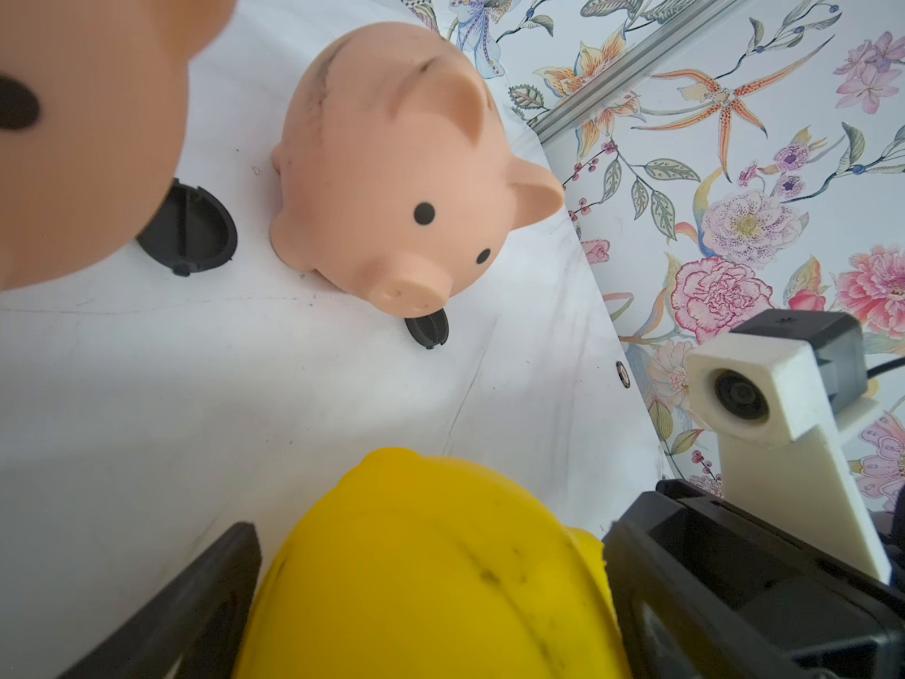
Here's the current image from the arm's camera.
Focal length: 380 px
width (the pink piggy bank @ x=410, y=189) ... 10.7 cm
spatial distance the pig @ x=44, y=93 to the pink piggy bank @ x=410, y=189 ... 9.0 cm
farther from viewpoint the pig @ x=44, y=93 vs the pink piggy bank @ x=410, y=189 ... the pink piggy bank
